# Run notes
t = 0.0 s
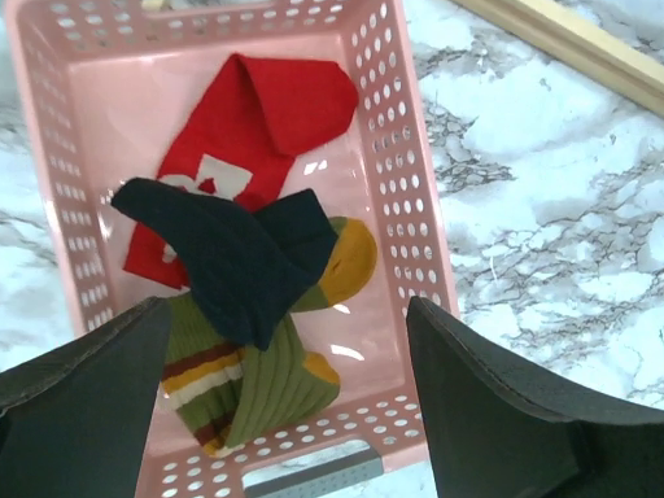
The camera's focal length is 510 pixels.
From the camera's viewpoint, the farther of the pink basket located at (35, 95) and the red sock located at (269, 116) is the red sock.
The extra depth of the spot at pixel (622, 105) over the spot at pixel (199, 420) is 13.5 cm.
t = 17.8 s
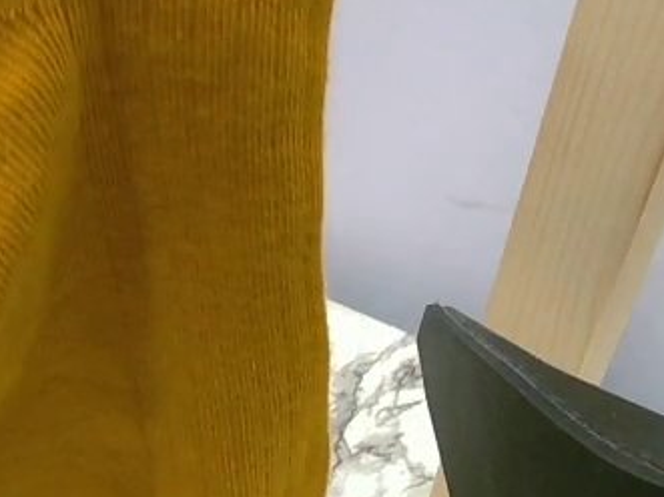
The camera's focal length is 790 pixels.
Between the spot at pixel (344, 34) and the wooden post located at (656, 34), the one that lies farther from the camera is the spot at pixel (344, 34).
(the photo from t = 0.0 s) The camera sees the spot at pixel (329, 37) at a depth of 36.5 cm.
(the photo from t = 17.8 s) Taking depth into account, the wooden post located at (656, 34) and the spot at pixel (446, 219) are 36.1 cm apart.
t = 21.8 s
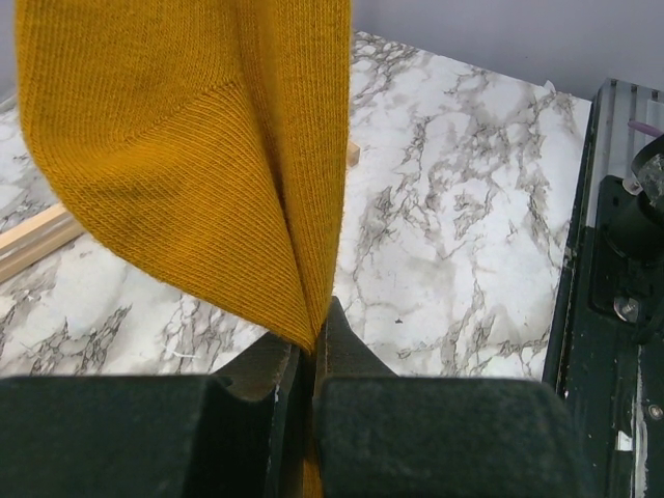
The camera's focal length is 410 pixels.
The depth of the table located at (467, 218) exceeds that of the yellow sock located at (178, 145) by 37.4 cm.
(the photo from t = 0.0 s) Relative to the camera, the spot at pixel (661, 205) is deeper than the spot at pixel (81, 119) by 13.7 cm.
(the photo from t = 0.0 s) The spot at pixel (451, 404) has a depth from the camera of 10.8 cm.
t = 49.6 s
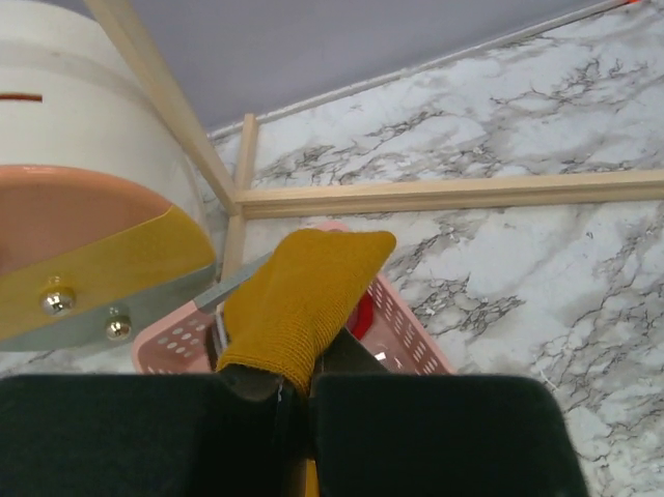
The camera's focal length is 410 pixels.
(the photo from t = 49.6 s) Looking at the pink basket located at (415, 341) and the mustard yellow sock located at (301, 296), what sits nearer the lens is the mustard yellow sock.
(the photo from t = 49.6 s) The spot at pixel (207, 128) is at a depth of 52.7 cm.
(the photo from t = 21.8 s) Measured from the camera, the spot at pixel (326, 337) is 10.3 cm away.
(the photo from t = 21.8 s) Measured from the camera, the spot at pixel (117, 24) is 8.1 cm away.
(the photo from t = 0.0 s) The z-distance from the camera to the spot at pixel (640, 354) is 45.4 cm.
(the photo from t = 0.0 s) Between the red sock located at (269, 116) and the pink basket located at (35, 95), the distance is 13.1 cm.
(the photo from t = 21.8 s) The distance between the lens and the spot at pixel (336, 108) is 8.8 cm.
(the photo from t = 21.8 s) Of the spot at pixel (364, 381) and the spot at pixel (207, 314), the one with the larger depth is the spot at pixel (207, 314).
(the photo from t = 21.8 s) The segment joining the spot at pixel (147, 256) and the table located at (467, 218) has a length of 42.5 cm.
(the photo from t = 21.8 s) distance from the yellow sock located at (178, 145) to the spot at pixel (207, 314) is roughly 31.9 cm
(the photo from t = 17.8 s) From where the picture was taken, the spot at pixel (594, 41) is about 13.9 cm away.
